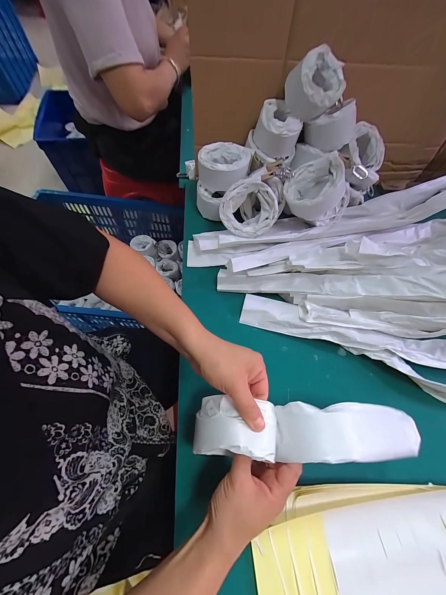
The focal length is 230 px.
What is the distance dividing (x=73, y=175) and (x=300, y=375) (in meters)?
1.617

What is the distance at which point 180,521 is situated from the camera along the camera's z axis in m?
0.284

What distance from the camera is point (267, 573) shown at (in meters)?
0.268

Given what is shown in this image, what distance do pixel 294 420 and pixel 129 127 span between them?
2.840 feet

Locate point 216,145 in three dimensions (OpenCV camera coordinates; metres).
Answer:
(-0.012, -0.290, 0.443)

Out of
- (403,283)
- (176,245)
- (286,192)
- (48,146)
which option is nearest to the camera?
(403,283)

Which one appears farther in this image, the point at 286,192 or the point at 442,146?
the point at 442,146

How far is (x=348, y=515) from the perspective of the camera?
0.979 ft

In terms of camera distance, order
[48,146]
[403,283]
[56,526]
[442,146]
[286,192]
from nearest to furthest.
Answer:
[56,526]
[403,283]
[286,192]
[442,146]
[48,146]

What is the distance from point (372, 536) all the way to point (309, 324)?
27.6 cm

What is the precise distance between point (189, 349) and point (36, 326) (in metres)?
0.141

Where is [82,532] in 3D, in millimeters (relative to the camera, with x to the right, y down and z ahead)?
(-127, 213, 210)

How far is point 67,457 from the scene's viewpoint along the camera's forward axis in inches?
8.10

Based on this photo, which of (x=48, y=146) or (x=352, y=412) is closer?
(x=352, y=412)

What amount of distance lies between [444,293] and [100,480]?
0.503m

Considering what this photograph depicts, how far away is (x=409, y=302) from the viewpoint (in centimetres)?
36.5

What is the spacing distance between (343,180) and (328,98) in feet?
0.443

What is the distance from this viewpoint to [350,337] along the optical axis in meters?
0.382

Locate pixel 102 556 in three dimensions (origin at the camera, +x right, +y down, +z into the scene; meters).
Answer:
(-0.167, 0.359, 0.322)

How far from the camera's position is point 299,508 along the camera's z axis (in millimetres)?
298

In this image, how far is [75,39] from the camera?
0.564 meters

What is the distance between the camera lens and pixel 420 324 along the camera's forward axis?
374 mm

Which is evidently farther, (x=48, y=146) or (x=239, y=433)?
(x=48, y=146)
